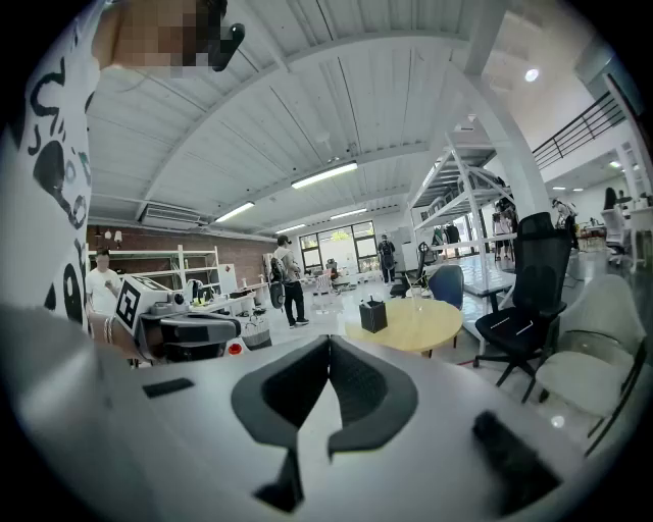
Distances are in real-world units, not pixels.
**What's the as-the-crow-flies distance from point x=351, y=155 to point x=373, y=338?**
3.01 m

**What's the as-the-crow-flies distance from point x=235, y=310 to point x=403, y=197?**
6.40 m

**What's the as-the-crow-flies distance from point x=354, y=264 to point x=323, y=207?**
2.11 m

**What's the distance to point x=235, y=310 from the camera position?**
4.00 m

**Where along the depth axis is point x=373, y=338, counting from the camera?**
0.60 m

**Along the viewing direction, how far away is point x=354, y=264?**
5.09 m

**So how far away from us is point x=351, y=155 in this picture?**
2.54 m

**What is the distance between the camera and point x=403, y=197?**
4.70 m

